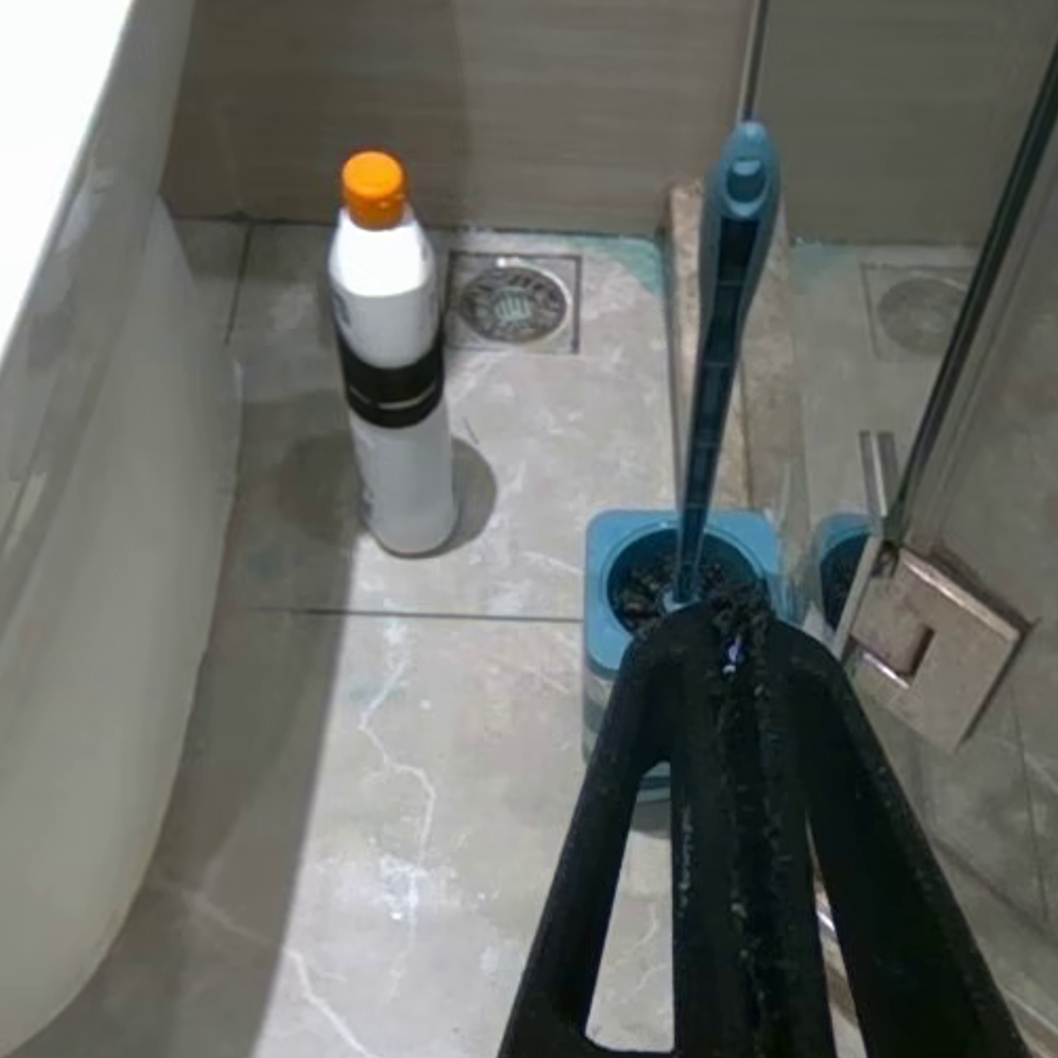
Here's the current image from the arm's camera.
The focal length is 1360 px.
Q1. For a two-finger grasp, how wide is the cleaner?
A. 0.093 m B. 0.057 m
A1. B.

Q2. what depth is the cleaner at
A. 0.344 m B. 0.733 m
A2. B.

